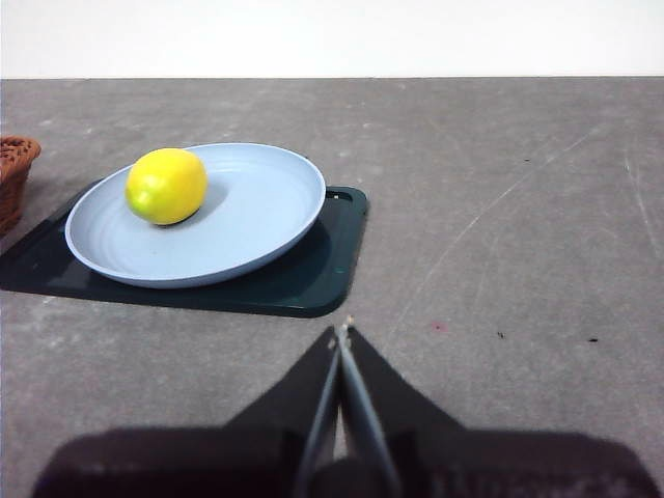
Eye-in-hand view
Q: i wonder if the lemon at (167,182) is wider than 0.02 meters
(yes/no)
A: yes
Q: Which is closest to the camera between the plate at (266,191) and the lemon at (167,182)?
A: the lemon
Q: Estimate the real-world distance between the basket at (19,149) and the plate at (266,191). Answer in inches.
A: roughly 8.0 inches
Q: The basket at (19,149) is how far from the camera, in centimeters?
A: roughly 38.8 centimeters
